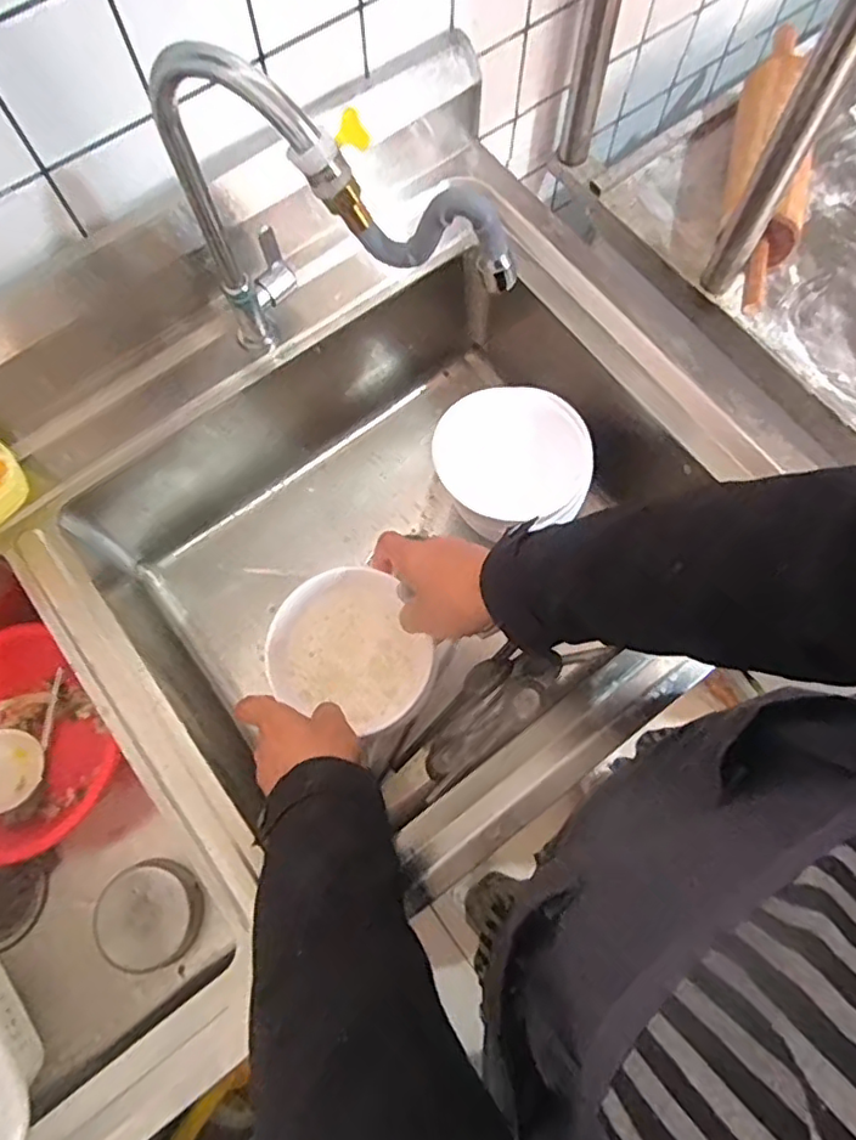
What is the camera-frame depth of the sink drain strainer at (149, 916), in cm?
67.7
